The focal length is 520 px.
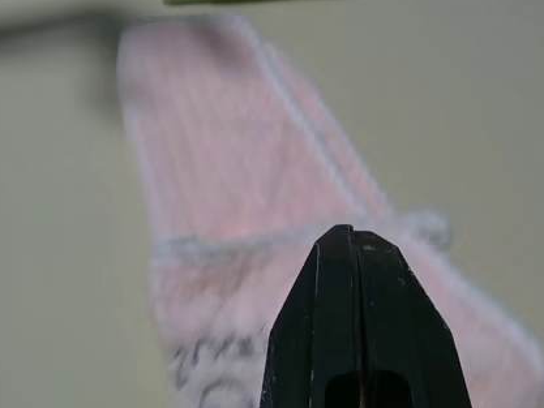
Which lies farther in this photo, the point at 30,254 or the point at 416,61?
the point at 416,61

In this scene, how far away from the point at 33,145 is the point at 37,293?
0.377ft

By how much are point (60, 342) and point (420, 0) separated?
0.456 meters

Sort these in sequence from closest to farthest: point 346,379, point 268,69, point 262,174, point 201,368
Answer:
point 346,379
point 201,368
point 262,174
point 268,69

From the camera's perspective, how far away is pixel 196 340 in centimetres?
21.1

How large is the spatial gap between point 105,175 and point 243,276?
0.118 meters

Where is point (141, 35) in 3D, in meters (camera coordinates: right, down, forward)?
(-0.106, -0.138, 0.427)

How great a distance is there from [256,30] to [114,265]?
10.62 inches

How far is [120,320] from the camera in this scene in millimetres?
231

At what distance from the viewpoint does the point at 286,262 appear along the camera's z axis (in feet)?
0.773

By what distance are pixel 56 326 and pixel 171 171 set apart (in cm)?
10.5

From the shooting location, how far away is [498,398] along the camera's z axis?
177 mm

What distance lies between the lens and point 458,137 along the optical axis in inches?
13.46

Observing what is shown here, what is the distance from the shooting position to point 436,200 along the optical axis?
0.296m

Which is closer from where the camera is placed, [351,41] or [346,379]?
[346,379]

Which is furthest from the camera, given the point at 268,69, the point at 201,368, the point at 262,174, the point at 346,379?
the point at 268,69

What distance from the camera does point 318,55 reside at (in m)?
0.416

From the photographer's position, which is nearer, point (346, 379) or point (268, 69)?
point (346, 379)

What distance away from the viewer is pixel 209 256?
0.234m

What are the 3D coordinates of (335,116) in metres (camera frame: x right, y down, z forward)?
(0.044, -0.060, 0.352)

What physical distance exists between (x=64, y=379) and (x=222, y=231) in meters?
0.098

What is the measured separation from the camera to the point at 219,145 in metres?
0.312

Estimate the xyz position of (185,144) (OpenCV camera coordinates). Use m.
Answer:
(-0.051, -0.036, 0.312)
